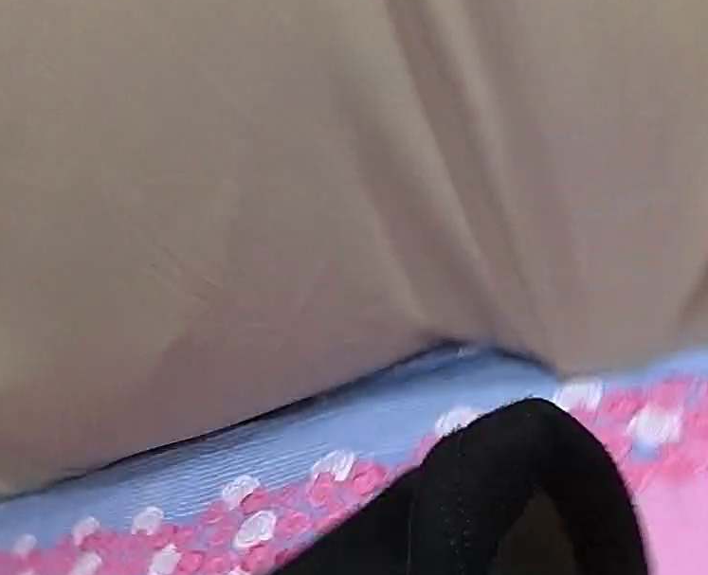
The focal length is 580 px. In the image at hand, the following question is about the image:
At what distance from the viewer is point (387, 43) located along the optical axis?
345 mm

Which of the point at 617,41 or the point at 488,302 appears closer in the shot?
the point at 617,41

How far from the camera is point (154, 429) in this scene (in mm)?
537

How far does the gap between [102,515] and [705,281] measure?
0.555 meters

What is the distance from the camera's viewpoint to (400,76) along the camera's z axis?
35.6 centimetres

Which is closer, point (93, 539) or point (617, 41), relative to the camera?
point (617, 41)

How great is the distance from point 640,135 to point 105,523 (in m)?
0.534

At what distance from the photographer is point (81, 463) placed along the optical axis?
56.9cm

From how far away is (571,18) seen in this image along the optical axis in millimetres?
316

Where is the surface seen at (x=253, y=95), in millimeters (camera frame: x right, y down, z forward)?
(-69, -128, 370)

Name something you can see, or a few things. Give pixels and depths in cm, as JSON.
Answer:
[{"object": "beige curtain", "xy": [224, 74], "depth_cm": 36.3}]

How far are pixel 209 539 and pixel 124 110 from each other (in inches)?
12.77

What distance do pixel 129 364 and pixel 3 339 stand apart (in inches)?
5.32

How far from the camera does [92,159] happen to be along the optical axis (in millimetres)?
396

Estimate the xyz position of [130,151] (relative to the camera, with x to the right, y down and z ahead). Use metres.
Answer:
(-0.162, -0.102, 0.394)

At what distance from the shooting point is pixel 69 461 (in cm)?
56.6

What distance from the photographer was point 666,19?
0.304 meters
